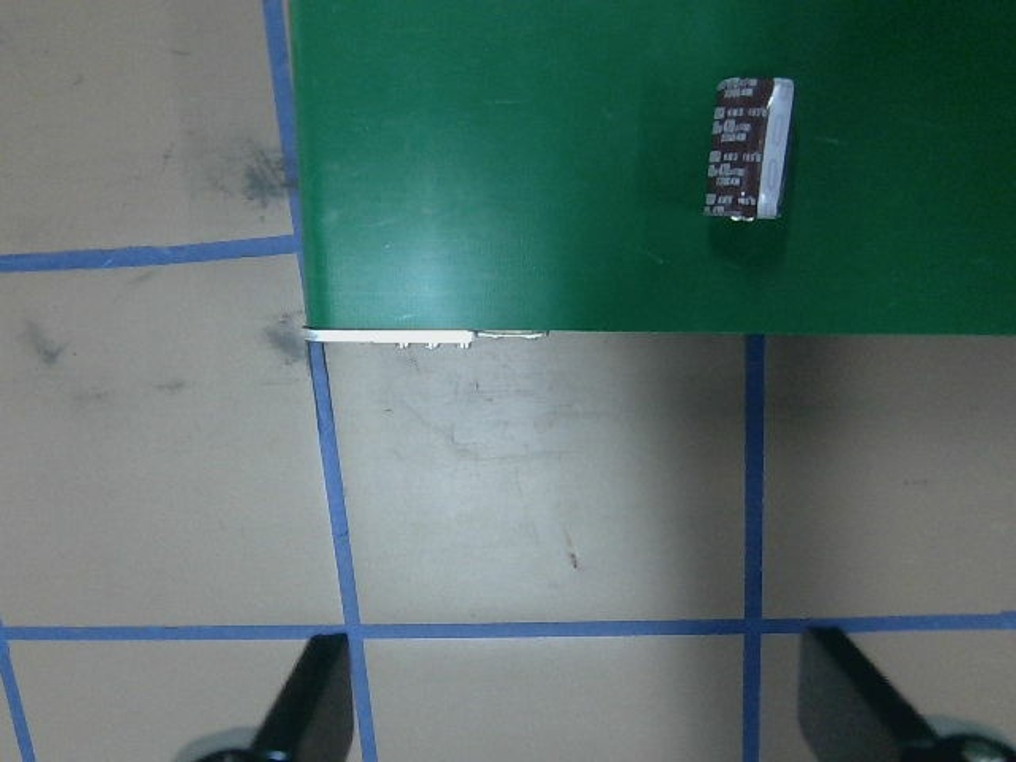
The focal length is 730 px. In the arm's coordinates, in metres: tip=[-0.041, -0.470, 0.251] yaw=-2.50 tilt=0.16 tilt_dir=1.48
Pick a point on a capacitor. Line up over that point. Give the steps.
Capacitor: at (746, 146)
Spot straight below the gripper: (581, 386)
Error right in the image ≈ 0.066 m
Error up in the image ≈ 0.119 m
Image right, in the arm's axes = (cos(yaw), sin(yaw)) = (cos(-2.50), sin(-2.50)) = (-0.801, -0.598)
Image up, in the arm's axes = (-sin(yaw), cos(yaw)) = (0.598, -0.801)
Move = error right * image right + error up * image up = 0.066 * (-0.801, -0.598) + 0.119 * (0.598, -0.801) = (0.018, -0.135) m
Target = tip + move = (-0.041, -0.470) + (0.018, -0.135) = (-0.023, -0.605) m
Length of the move = sqrt(0.018^2 + (-0.135)^2) = 0.136 m
Already lined up (within 0.02 m)? 0.136 >= 0.02, so no
